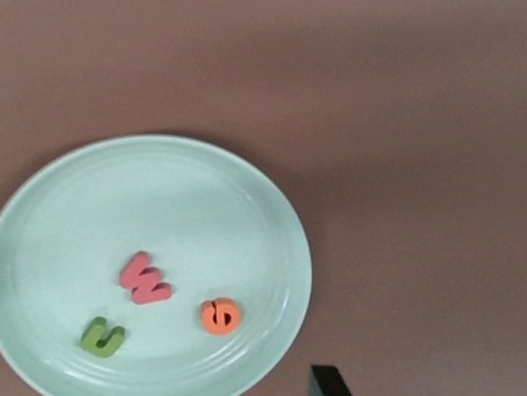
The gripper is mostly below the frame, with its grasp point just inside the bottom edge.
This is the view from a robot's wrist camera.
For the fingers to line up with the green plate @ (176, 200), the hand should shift 0.007 m right.
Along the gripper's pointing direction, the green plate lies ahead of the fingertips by 0.181 m.
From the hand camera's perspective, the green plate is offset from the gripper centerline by 0.023 m up.
